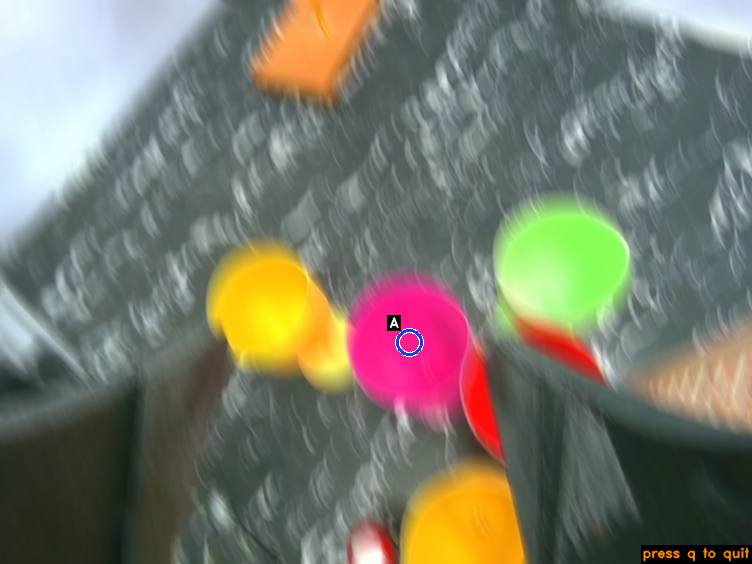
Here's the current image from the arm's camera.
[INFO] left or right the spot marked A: right
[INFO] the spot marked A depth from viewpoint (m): 0.379
